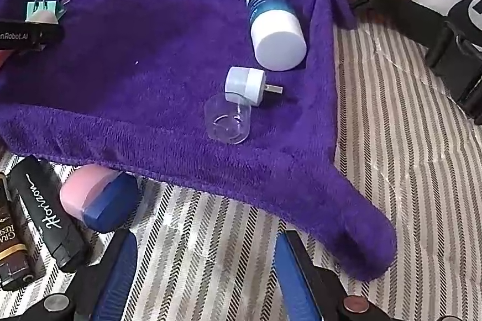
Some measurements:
Suppose a robot must pull the purple towel at (154, 38), not push it, so it lines up with the image centre. Which side of the purple towel at (154, 38) should the gripper hold, left or right?
right

If this photo were printed mirror-reversed across a two-page spread, which page would the purple towel at (154, 38) be on, right or left?
right

